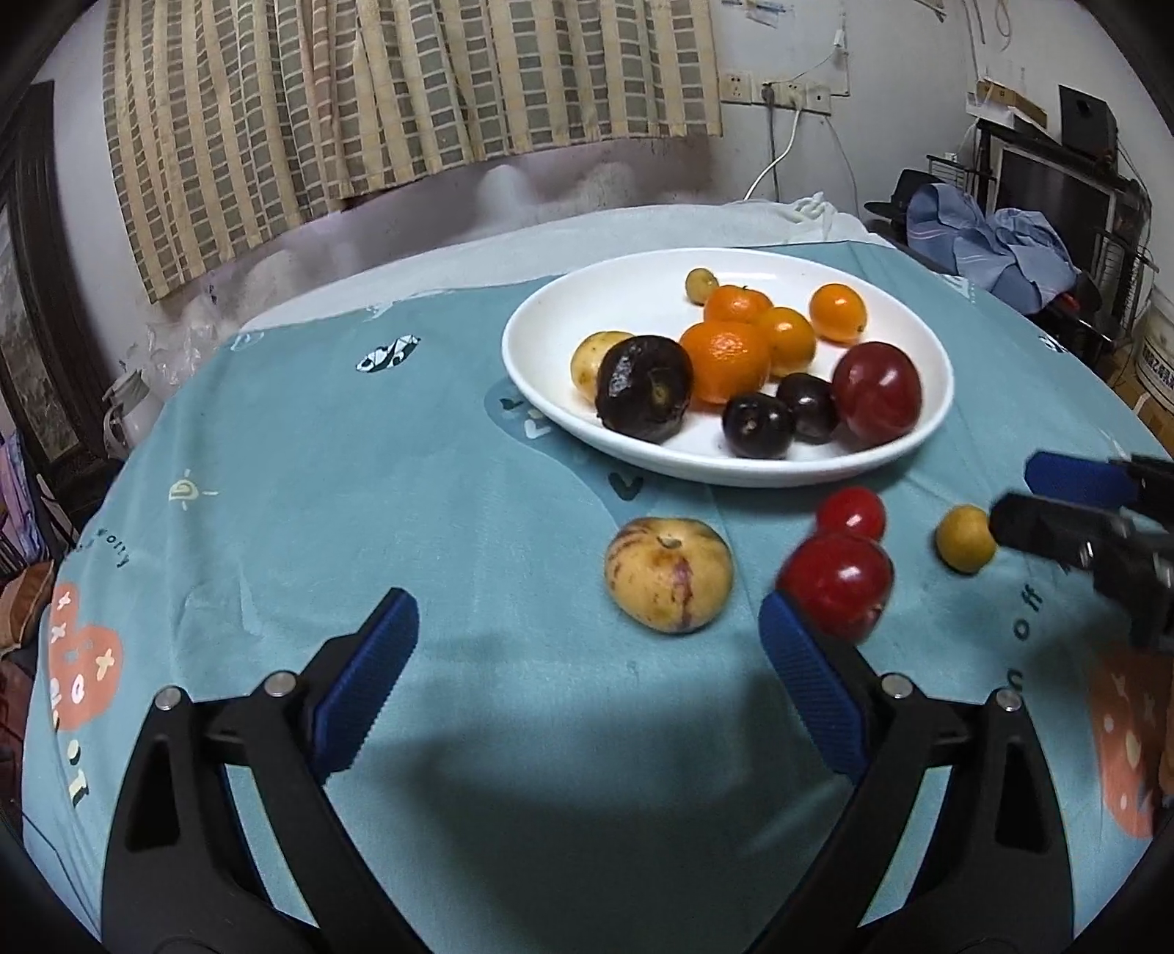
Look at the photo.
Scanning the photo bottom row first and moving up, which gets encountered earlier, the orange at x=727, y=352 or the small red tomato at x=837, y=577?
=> The small red tomato
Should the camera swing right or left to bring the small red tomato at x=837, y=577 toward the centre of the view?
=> Right
